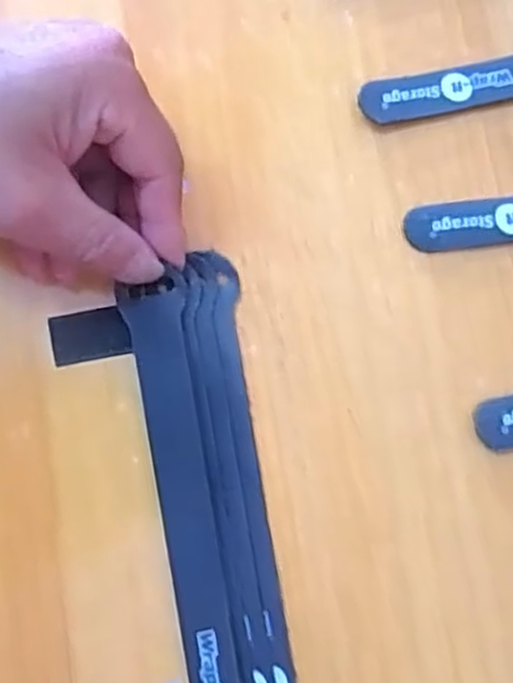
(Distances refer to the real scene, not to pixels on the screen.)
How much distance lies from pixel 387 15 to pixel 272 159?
0.083 meters

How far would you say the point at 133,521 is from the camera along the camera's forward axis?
0.283 metres

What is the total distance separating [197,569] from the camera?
27.6 centimetres

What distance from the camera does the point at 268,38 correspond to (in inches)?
11.72

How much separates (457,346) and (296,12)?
154 mm

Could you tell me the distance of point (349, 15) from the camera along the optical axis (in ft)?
1.003

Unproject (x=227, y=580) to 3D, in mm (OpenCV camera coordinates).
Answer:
(-11, 84, 278)

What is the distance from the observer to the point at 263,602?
0.281 meters

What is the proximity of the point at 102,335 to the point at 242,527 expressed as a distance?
89 millimetres

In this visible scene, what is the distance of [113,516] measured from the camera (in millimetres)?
283

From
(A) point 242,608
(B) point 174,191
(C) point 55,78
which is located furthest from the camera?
(A) point 242,608

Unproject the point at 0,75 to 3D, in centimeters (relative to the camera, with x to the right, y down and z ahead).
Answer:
(-7.8, -8.1, 21.1)

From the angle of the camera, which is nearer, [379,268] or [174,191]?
[174,191]

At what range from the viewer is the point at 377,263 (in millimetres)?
296

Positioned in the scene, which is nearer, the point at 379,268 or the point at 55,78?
the point at 55,78

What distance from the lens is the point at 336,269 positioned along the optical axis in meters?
0.293

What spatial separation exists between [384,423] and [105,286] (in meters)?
0.119

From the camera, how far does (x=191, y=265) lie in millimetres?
284

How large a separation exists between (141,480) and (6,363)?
2.66 inches

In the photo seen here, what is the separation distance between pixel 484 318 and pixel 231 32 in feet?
0.515

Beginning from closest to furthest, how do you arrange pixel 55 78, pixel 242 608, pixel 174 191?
pixel 55 78 → pixel 174 191 → pixel 242 608

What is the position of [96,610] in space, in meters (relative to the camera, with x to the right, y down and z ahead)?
(-0.060, 0.097, 0.282)

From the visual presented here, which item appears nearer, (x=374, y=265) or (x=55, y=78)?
(x=55, y=78)
